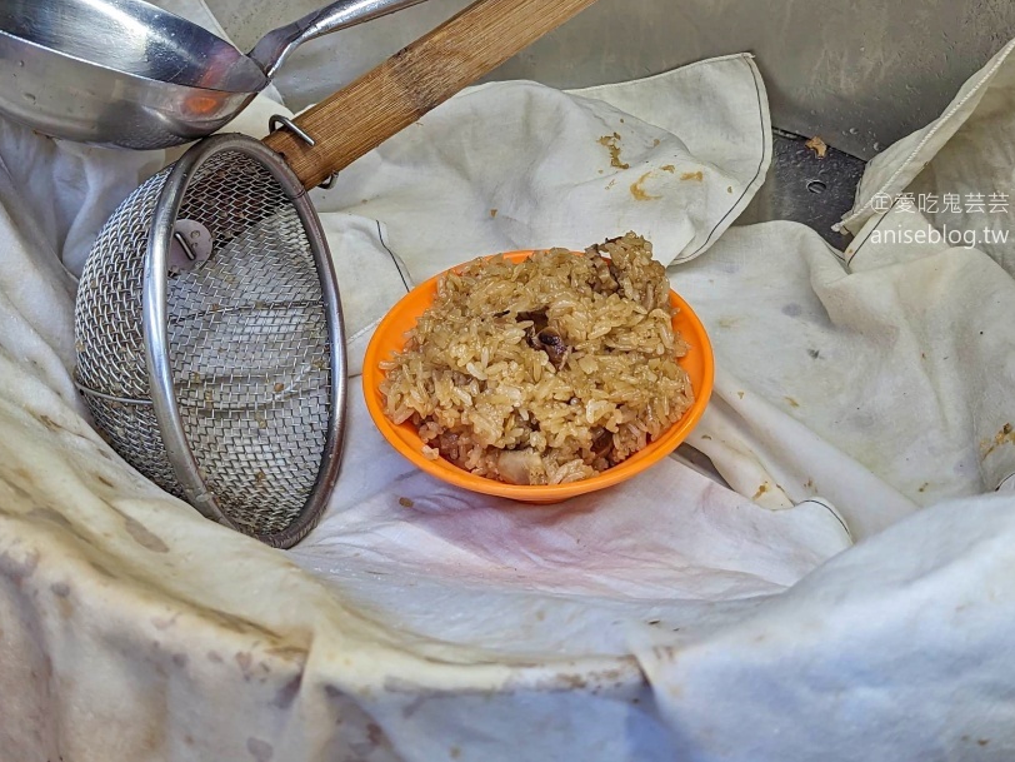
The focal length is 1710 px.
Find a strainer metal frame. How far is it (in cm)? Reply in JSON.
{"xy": [160, 333], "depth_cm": 52.4}
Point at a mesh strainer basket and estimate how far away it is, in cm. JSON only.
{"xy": [218, 340], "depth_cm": 62.0}
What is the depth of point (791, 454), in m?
0.60
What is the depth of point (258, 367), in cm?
61.8
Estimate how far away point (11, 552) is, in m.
0.43
